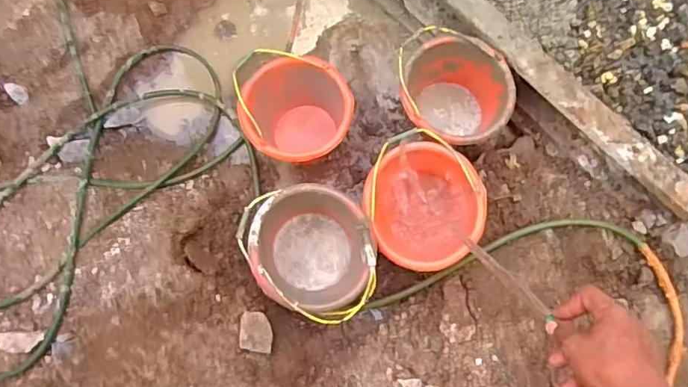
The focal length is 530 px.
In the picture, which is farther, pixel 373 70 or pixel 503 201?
pixel 373 70

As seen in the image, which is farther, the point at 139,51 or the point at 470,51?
the point at 139,51

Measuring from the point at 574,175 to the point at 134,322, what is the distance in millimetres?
1226

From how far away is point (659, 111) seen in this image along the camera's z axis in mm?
1401

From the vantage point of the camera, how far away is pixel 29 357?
1417mm

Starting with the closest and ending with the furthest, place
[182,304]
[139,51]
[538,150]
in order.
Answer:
[182,304]
[538,150]
[139,51]

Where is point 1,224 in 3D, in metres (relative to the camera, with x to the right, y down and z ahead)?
(-0.956, 0.087, 1.486)

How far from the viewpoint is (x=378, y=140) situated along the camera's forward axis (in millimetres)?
1592

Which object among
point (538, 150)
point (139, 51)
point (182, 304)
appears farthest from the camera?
point (139, 51)

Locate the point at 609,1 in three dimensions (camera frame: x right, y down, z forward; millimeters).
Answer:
(729, -525, 1458)

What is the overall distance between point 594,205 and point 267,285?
87.4cm

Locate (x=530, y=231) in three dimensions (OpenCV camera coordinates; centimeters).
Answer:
(48.2, 10.0, 137.4)

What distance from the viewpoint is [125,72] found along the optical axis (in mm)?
1676

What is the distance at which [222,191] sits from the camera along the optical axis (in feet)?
4.985

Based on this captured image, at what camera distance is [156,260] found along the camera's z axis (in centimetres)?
140.2

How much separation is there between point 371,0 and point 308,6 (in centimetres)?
21.3

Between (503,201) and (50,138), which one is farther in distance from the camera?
(50,138)

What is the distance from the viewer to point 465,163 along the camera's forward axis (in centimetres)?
127.6

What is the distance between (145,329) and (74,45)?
3.193 ft

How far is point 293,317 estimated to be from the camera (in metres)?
1.391

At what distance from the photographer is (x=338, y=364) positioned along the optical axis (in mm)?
1391

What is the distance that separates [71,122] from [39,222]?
12.85 inches

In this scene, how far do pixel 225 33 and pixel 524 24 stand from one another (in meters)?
0.941
